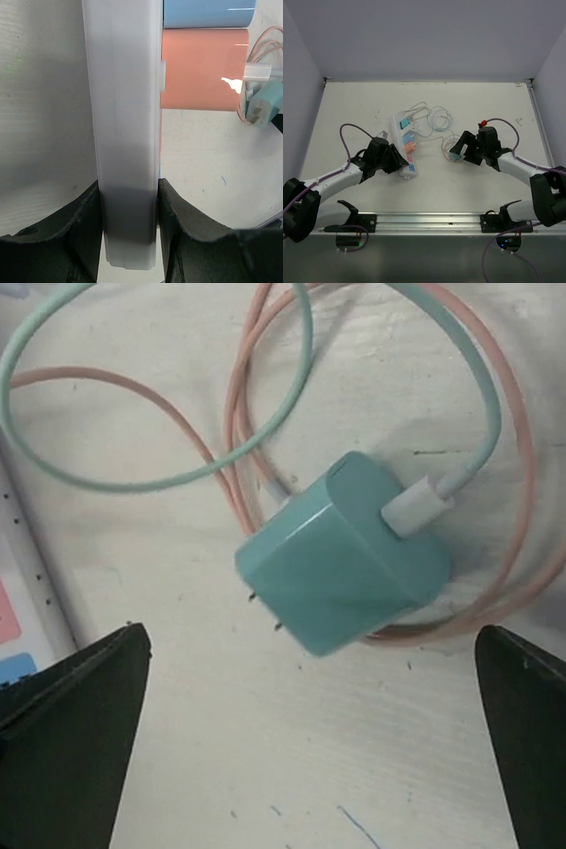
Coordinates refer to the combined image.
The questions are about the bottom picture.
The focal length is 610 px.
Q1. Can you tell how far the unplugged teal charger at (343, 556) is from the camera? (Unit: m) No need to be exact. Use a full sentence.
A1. The unplugged teal charger at (343, 556) lies at roughly 0.15 m from the camera.

